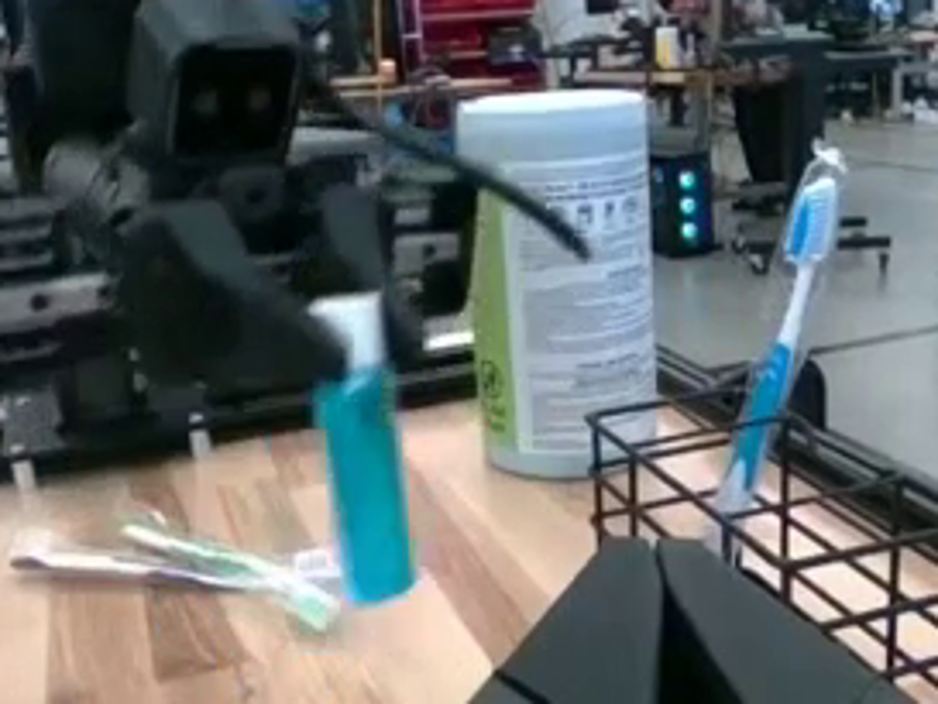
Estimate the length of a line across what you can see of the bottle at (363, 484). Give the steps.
Physical size ≈ 9.2 cm
Edges: (340, 295), (377, 599)
Apparent size = √((377 - 340)² + (599 - 295)²) = 306 px
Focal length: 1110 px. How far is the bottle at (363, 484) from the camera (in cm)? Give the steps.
Depth = focal length · physical size / apparent size = 1110 · 9.2 / 306 = 33.4 cm
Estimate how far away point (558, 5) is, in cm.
544.5
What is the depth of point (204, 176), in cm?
37.4
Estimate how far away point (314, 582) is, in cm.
53.3
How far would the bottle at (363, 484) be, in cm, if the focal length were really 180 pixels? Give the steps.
Depth = focal length · physical size / apparent size = 180 · 9.2 / 306 = 5.4 cm
